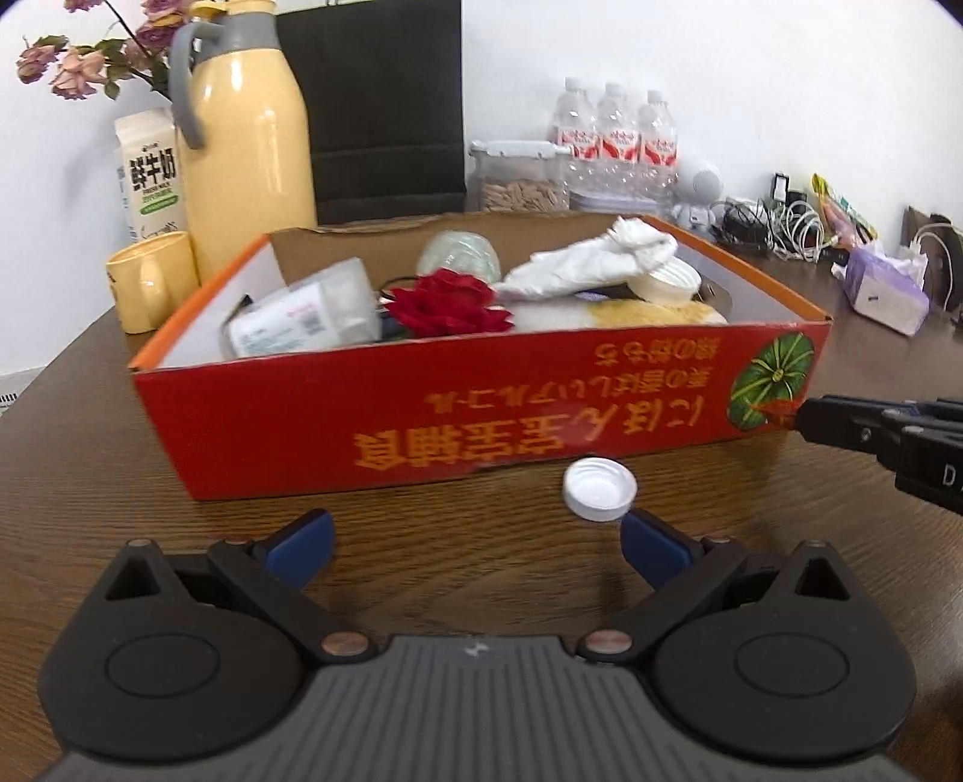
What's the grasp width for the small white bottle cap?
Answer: 0.030 m
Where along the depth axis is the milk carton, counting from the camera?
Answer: 0.360 m
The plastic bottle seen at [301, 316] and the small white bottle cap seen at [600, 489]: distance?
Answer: 0.161 m
